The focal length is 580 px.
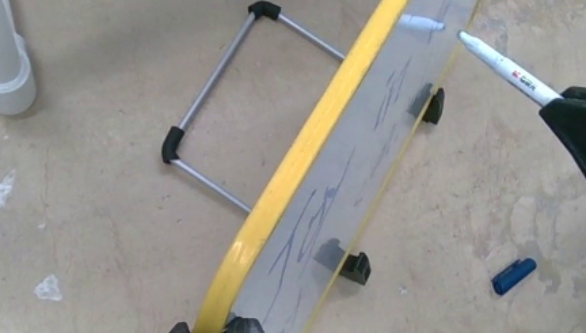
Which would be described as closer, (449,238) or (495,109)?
(449,238)

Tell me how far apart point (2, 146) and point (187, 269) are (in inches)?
5.82

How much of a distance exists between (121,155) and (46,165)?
5.0 cm

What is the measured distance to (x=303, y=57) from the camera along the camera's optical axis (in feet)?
1.541

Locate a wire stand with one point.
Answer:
(236, 103)

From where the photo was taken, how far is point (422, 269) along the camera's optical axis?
450 mm

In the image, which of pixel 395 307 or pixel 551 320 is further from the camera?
pixel 551 320

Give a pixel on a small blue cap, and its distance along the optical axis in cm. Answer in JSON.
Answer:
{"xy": [513, 276], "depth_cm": 46.5}

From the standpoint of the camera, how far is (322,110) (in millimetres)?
139

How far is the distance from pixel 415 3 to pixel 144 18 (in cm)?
30.9

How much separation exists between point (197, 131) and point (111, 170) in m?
0.068

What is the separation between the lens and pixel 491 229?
481 millimetres

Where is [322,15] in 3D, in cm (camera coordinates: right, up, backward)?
(2.2, 12.0, -48.7)

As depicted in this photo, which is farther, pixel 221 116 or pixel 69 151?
pixel 221 116

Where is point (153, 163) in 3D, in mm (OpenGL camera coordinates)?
(-98, 2, -405)

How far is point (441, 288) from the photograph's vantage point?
1.478 ft

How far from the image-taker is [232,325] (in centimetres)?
13.2

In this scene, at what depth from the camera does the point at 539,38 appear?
21.91 inches

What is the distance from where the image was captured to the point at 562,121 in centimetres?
31.7
